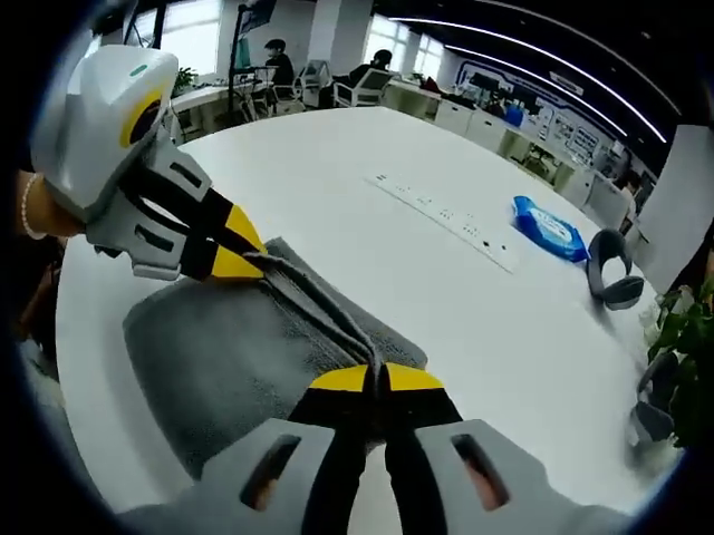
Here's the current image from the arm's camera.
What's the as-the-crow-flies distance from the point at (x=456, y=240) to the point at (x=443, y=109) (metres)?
2.527 metres
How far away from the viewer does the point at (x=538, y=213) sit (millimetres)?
358 millimetres
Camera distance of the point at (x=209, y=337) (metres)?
0.135 metres
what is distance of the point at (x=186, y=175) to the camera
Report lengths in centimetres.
11.4 centimetres
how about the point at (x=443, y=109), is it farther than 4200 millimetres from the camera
no
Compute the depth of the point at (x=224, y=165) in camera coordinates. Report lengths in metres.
0.348 metres
